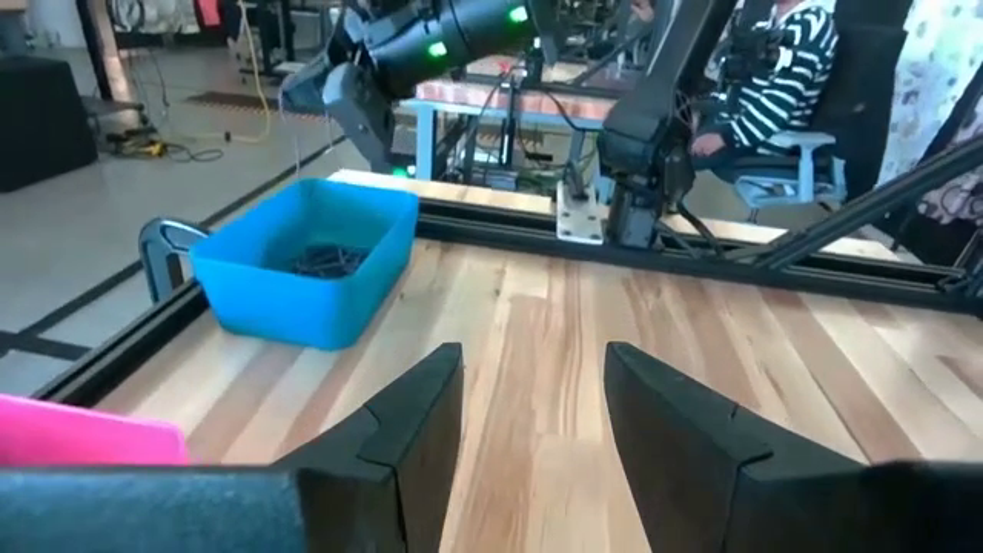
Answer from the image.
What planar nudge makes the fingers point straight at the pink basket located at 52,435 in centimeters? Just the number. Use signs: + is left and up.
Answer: +21.3, -8.9
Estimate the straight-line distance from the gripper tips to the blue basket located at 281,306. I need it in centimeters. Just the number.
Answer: 29.3
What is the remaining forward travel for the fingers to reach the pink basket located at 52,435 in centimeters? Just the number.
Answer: 9.1
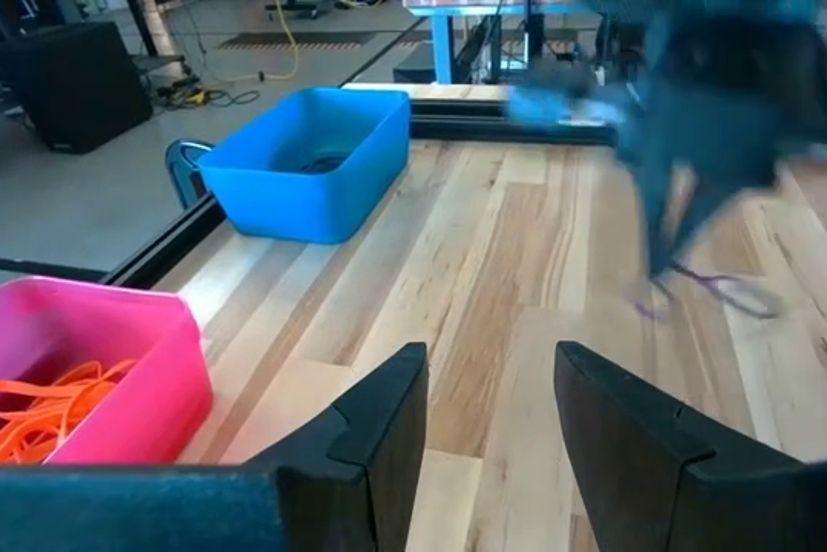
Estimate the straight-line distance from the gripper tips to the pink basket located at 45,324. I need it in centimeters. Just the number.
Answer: 30.8
